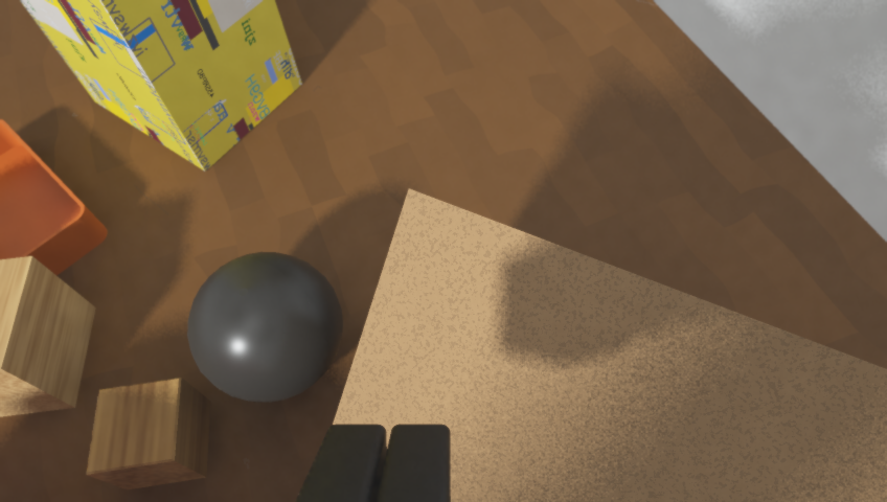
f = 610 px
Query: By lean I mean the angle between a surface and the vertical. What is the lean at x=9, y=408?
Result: 0 deg
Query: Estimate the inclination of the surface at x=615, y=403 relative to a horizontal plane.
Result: 39 deg
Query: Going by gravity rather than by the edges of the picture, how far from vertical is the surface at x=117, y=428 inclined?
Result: 90 deg
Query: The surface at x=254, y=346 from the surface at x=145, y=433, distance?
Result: 51 millimeters
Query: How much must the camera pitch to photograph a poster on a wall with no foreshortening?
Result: 59 deg
